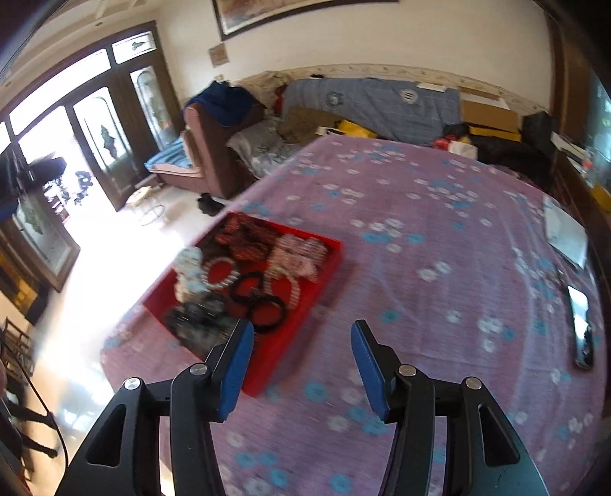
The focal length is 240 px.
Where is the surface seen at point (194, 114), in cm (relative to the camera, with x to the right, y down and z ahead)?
(-78.2, -109.2, 133.2)

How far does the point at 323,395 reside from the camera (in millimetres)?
229

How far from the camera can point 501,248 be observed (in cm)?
31.0

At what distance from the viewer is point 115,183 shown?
2402 millimetres

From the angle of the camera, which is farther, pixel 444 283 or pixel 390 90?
pixel 390 90

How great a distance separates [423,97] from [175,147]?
275.9cm

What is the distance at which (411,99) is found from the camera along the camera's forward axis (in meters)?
1.152

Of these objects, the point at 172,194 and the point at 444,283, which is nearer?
the point at 444,283

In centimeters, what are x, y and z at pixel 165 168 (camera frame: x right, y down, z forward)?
(-152.3, -106.6, 214.6)

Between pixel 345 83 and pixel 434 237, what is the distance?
1.690 metres

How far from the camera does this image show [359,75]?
1395mm

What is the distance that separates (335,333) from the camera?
0.278 m

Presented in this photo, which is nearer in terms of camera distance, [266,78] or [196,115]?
[196,115]

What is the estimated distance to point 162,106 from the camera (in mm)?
2477

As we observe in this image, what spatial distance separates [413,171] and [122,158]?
360.6 cm

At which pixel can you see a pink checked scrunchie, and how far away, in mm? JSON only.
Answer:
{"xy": [299, 254], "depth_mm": 333}

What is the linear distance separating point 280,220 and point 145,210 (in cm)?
260.6

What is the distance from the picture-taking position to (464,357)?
22.0 cm
